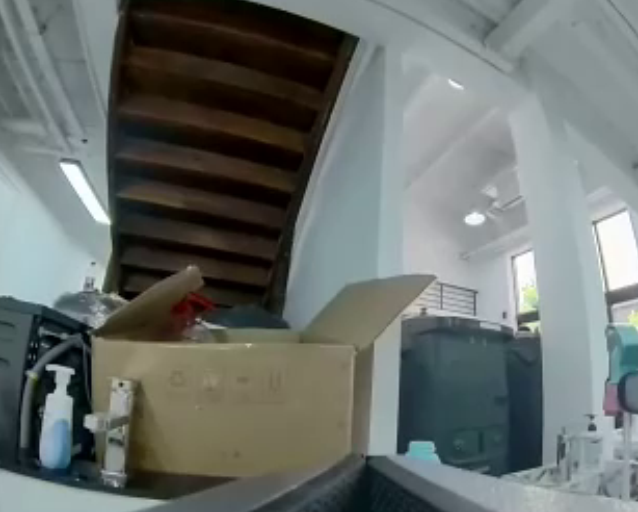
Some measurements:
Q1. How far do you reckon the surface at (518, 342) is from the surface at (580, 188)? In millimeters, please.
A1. Close to 845 mm.

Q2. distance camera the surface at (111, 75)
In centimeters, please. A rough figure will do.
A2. I'd estimate 147 cm.

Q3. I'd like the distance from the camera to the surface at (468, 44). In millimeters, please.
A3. Close to 1349 mm.

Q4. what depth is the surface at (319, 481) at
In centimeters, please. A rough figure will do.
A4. Estimated at 8 cm.

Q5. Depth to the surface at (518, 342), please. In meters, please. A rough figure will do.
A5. About 1.30 m.

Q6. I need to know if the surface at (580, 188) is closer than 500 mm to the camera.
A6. No

